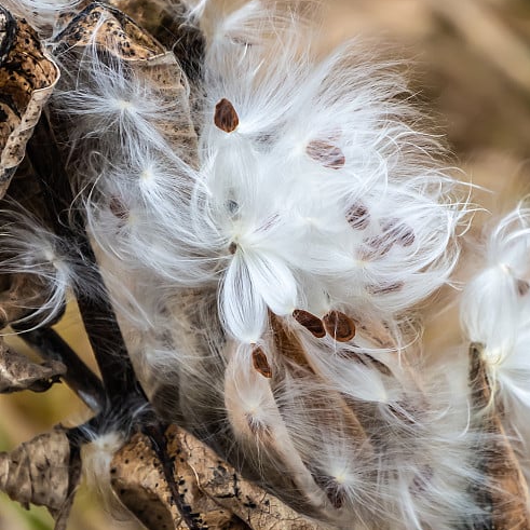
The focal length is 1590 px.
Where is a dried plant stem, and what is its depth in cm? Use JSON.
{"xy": [99, 297], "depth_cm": 29.1}
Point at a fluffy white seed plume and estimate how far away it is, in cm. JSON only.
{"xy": [287, 271], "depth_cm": 28.6}
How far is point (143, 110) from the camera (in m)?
0.284
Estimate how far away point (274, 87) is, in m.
0.310
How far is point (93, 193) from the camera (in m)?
0.289
